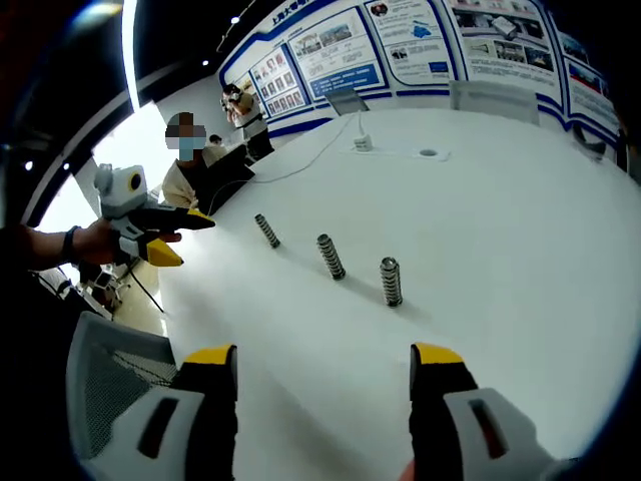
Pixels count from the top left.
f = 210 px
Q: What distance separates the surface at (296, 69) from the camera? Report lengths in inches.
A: 81.8 in or so.
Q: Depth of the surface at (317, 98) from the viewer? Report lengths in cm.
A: About 231.8 cm from the camera.
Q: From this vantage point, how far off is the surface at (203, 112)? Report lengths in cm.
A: Close to 324.7 cm.
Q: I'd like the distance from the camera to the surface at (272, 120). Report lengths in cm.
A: About 317.3 cm.
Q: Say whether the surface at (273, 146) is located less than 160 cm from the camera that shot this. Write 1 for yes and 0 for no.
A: 0
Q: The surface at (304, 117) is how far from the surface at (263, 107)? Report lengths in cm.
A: About 103.2 cm.
